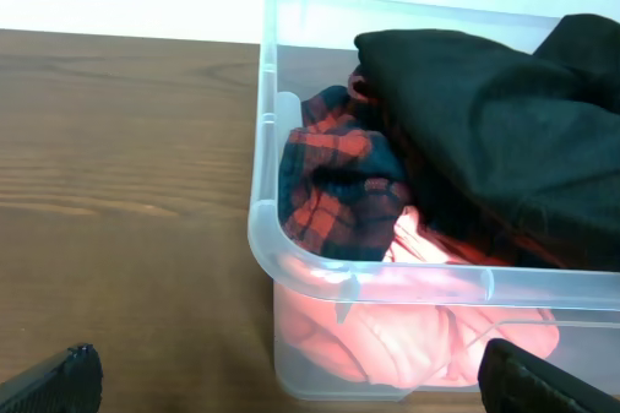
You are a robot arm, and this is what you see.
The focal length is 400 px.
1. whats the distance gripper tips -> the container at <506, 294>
7.7 centimetres
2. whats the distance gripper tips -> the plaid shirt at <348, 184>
13.9 centimetres
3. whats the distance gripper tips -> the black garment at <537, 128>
15.4 centimetres
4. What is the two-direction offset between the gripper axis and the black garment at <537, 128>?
right by 11.1 centimetres / up by 3.3 centimetres
